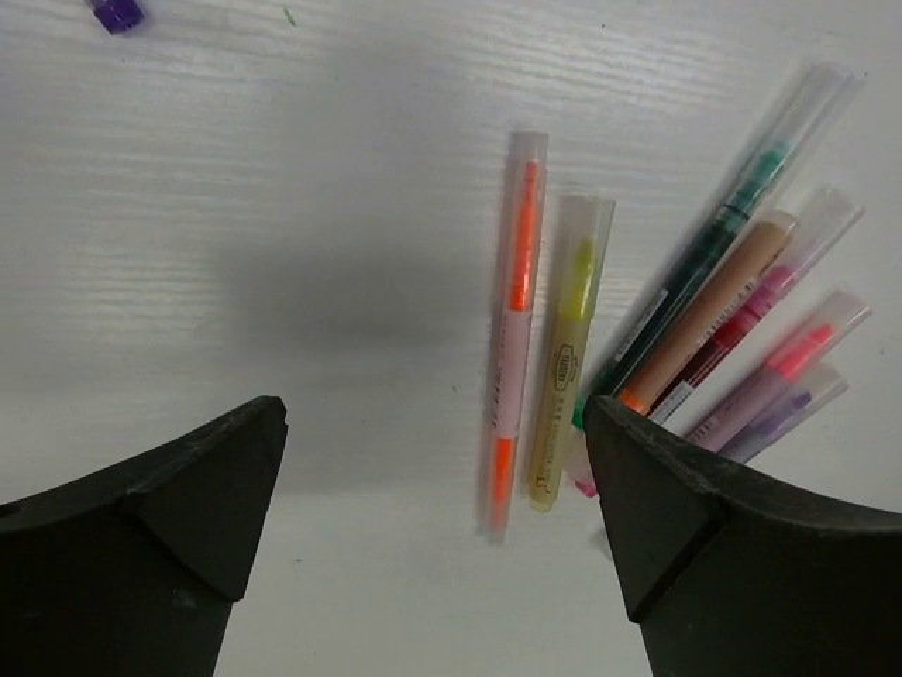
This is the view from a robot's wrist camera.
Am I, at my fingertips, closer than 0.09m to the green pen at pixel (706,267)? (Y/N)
N.
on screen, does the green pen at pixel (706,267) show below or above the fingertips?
Above.
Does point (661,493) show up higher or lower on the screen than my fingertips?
Lower.
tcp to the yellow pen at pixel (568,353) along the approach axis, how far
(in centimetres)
3.5cm.
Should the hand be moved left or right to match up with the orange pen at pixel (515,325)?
Right.
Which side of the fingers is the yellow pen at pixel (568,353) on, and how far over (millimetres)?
Right 45mm.
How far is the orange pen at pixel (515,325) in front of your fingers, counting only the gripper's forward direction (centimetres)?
4.0cm.
